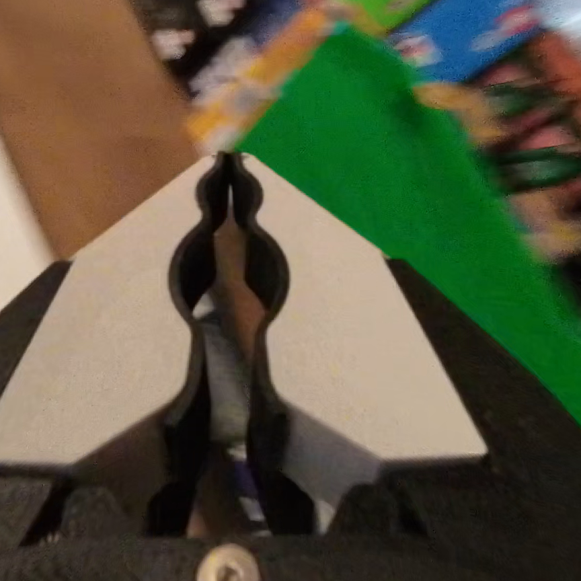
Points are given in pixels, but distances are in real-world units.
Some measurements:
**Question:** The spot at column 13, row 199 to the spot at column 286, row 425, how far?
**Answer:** about 295 millimeters

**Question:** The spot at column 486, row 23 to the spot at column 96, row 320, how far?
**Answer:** about 473 millimeters

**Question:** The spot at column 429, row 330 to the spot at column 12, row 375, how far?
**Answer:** about 60 millimeters

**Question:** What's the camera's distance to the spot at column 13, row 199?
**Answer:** about 306 millimeters

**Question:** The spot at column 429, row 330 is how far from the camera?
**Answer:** about 86 millimeters

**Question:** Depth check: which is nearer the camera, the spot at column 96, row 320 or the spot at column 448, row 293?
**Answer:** the spot at column 96, row 320

